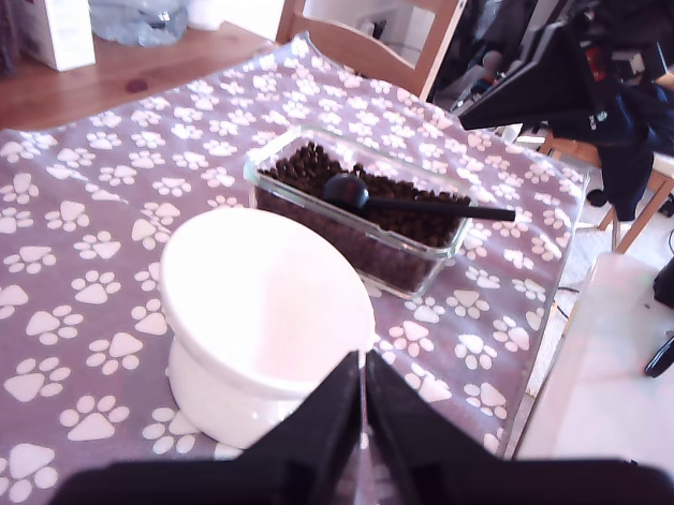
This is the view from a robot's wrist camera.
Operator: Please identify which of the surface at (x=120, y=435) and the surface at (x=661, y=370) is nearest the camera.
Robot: The surface at (x=120, y=435)
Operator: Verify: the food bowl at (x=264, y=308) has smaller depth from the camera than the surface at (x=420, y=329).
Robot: Yes
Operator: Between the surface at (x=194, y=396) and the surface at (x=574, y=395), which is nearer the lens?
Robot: The surface at (x=194, y=396)
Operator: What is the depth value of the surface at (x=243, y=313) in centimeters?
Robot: 29.8 centimetres
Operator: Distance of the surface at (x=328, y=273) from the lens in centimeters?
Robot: 32.1 centimetres
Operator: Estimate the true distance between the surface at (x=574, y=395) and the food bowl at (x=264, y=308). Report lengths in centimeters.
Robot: 23.4 centimetres
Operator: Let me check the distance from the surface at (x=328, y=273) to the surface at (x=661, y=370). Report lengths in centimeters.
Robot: 28.1 centimetres
